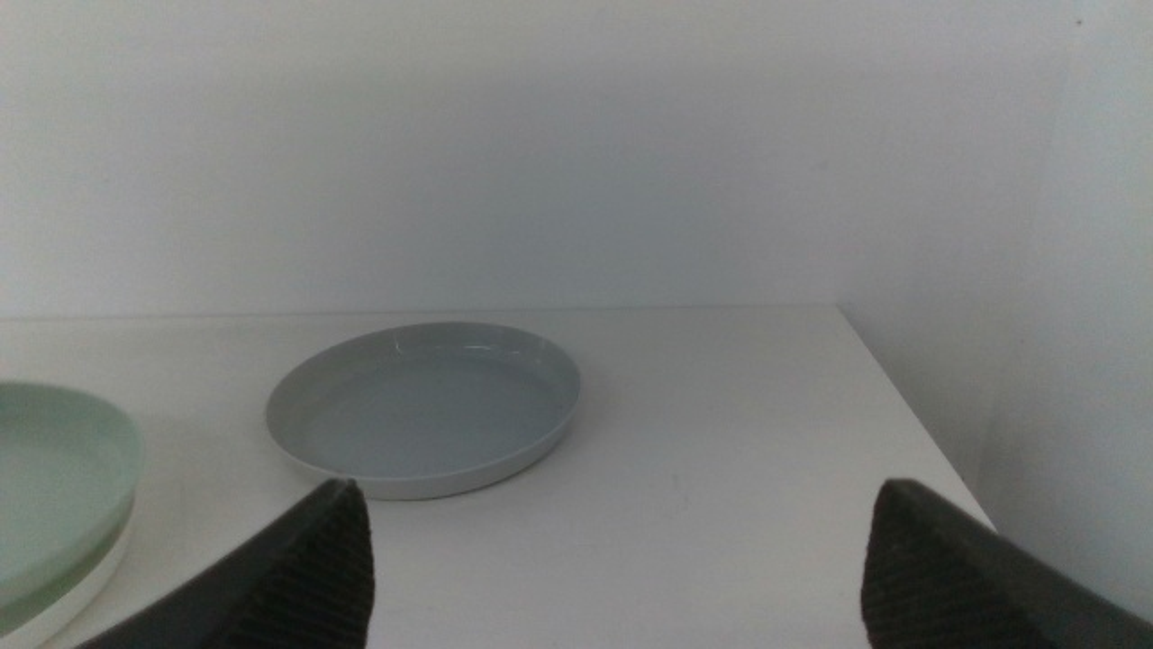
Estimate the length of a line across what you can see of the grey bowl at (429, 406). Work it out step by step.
Actual size ~ 18.3 cm
Edges: (269, 428), (579, 394)
Size in the image = sqrt((579 - 269)**2 + (428 - 394)**2) = 312 px
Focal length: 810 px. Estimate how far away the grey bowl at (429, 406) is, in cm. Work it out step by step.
Distance = focal length * actual size / size in the image = 810 * 18.3 / 312 = 47.5 cm
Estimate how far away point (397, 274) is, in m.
0.64
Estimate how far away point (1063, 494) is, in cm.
56.8
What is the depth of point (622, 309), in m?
0.66
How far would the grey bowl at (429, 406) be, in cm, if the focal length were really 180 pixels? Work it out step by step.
Distance = focal length * actual size / size in the image = 180 * 18.3 / 312 = 10.6 cm
